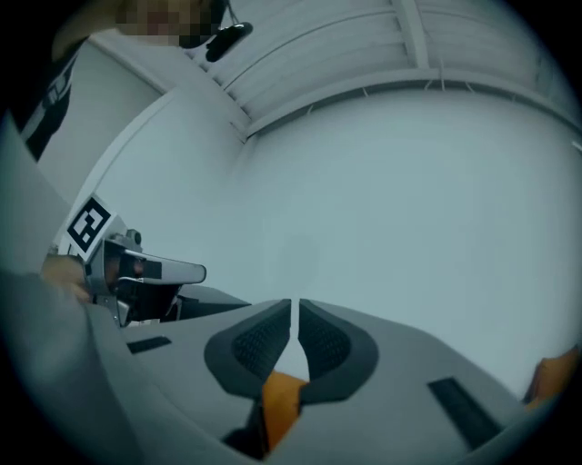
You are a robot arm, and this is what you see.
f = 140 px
Input: What's the camera's distance to the surface at (194,161)?
Output: 98.4 cm.
Input: Let me know whether the surface at (267,135) is farther from the camera than 200 cm.
Output: No.
Input: Estimate the camera's range to the surface at (378,280).
Output: 41.4 cm.
Input: Looking at this photo, is the surface at (212,206) or the surface at (379,289) farther from where the picture was taken?
Output: The surface at (212,206).
Input: Verify: the surface at (296,230) has smaller depth from the camera than the surface at (334,127).
Output: Yes.
Input: how far is it the surface at (267,135) to the surface at (212,206)
Output: 99.3 cm.
